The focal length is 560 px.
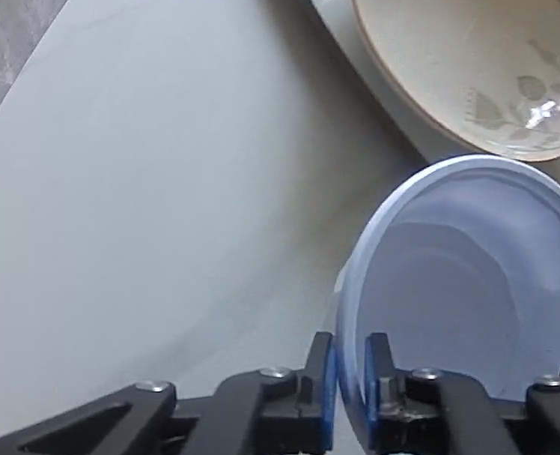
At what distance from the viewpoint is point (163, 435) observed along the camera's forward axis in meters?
0.09

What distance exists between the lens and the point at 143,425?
0.09 m

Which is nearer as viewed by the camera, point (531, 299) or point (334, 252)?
point (531, 299)

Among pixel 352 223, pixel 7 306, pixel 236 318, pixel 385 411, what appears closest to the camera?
pixel 385 411

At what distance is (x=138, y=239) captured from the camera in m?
0.27

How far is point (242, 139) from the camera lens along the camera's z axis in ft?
0.98

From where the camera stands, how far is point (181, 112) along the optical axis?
0.961 feet

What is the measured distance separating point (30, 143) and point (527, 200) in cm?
22.4

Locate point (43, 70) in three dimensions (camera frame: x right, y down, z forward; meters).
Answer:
(-0.125, -0.080, 0.273)

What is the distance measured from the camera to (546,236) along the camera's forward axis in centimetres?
19.8

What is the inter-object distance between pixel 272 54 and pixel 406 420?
26.1 centimetres

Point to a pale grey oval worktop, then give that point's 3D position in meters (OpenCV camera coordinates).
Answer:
(112, 136), at (-0.084, -0.045, 0.276)

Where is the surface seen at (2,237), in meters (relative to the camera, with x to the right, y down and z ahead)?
(-0.128, 0.005, 0.243)

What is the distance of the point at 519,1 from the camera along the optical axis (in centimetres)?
35.7

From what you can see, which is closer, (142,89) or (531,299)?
(531,299)

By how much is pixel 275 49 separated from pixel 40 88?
0.14m

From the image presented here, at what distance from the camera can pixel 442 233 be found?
20.0cm

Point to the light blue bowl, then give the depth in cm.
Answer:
(487, 277), 20.6 cm

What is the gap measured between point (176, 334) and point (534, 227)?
16.1 cm
